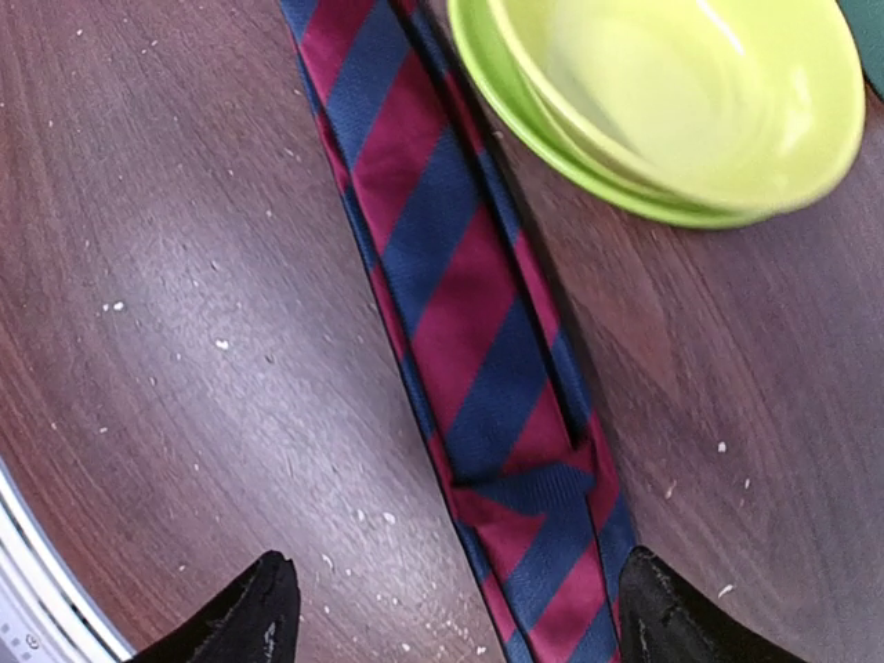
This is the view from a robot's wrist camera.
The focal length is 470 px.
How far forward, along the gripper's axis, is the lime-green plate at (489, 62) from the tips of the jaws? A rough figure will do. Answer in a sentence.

The approach-axis offset between the TCP and the lime-green plate at (489, 62) is 0.09 m.

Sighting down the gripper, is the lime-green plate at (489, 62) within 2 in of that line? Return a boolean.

false

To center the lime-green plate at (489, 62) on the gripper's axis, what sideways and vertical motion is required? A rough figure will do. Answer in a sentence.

The sideways and vertical offset from the gripper's axis to the lime-green plate at (489, 62) is 0.01 m right and 0.11 m up.

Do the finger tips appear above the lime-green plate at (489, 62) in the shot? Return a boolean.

False.

